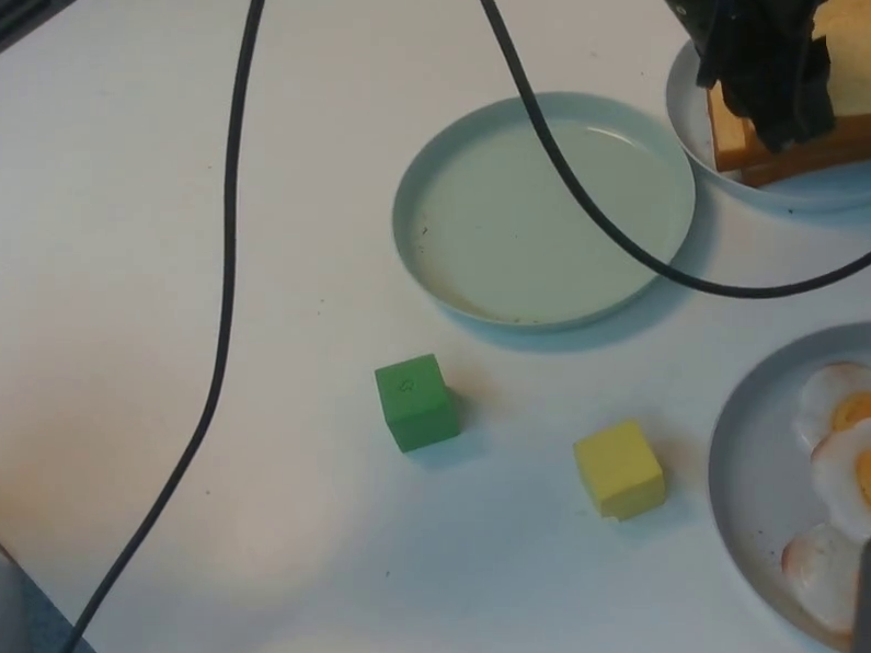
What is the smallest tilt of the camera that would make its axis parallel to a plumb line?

37°

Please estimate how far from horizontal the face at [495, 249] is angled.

1°

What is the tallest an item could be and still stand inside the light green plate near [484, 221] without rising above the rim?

13 mm

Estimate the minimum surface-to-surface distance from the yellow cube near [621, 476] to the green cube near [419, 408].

72 mm

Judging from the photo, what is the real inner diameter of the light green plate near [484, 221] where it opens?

169 mm

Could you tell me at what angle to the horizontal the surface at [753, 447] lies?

3°

